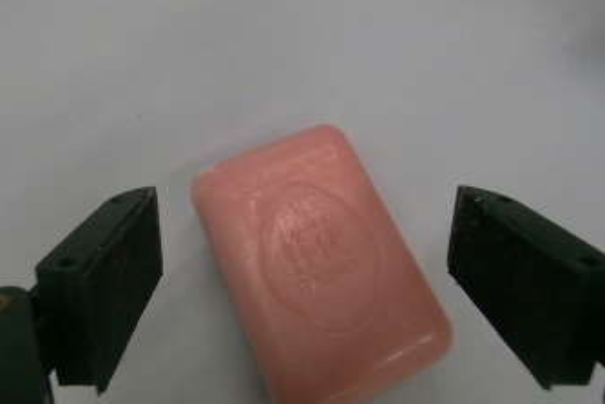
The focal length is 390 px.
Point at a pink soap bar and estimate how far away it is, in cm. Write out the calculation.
Location: (345, 323)
Endpoints: (236, 303), (400, 237)
Size in the image = sqrt((400 - 236)^2 + (303 - 237)^2) = 177 px
Physical size: about 5.1 cm
Distance = focal length * physical size / size in the image = 390 * 5.1 / 177 = 11.2 cm
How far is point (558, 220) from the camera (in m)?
0.144
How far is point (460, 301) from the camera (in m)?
0.134
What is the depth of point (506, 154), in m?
0.153
